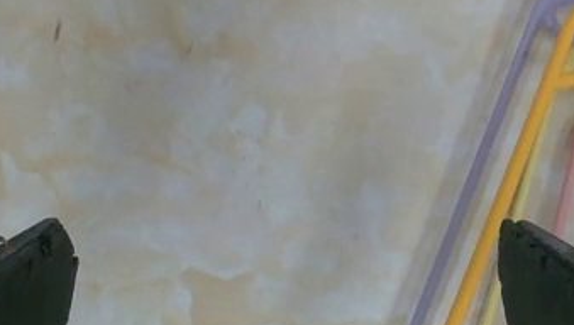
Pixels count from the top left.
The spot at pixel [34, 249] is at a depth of 0.13 m.
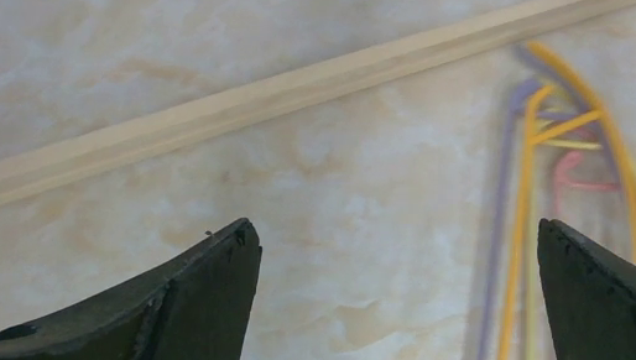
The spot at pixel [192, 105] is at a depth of 0.34 m.
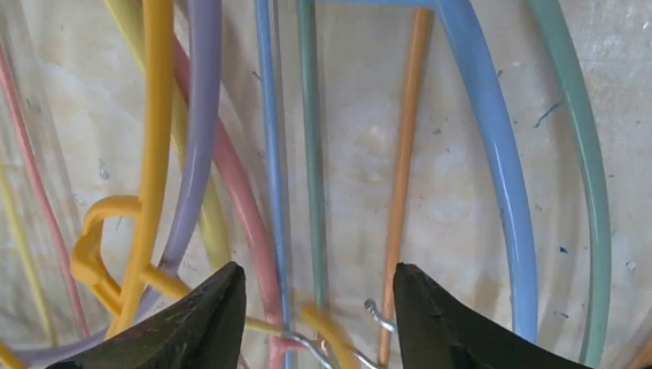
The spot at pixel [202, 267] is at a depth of 0.24 m.
